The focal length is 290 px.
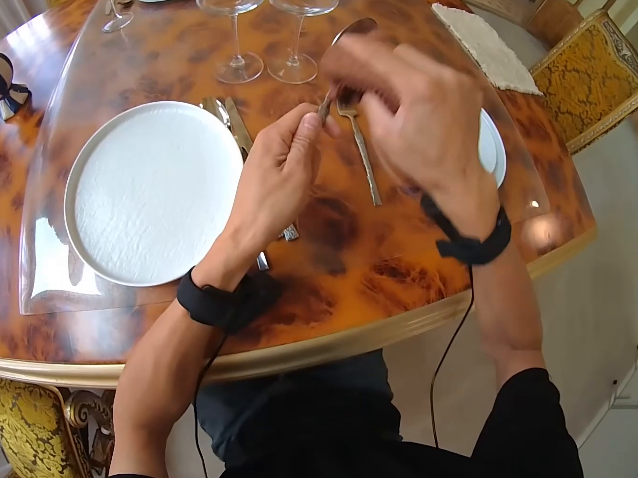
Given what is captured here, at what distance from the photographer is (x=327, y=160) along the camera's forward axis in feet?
1.195

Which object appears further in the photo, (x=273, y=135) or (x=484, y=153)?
(x=484, y=153)

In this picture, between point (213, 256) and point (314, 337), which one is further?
point (314, 337)

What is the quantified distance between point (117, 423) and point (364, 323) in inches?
12.03

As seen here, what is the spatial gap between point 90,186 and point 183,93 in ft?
0.638

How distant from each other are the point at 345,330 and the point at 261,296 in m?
0.114

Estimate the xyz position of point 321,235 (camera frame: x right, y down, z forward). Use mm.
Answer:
(3, -4, 338)

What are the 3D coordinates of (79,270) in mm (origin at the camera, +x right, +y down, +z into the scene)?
(-278, 42, 254)

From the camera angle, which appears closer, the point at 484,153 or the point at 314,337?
the point at 314,337

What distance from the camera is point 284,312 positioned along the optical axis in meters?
0.312

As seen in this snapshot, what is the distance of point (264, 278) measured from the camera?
0.845 feet

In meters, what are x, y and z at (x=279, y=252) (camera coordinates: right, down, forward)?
(-0.045, 0.015, 0.327)

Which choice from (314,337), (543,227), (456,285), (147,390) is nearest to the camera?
(147,390)

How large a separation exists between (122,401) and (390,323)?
0.309 meters

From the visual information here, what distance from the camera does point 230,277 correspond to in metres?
0.217

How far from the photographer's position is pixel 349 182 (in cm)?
36.1

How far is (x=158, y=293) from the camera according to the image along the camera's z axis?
0.933ft

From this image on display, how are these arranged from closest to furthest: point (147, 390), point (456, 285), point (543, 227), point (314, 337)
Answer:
point (147, 390) < point (314, 337) < point (456, 285) < point (543, 227)

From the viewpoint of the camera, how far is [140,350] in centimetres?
21.5

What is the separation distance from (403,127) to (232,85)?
12.32 inches

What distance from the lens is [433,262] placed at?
1.172 ft

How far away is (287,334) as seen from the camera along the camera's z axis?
1.005 ft

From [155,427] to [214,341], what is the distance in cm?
11.6
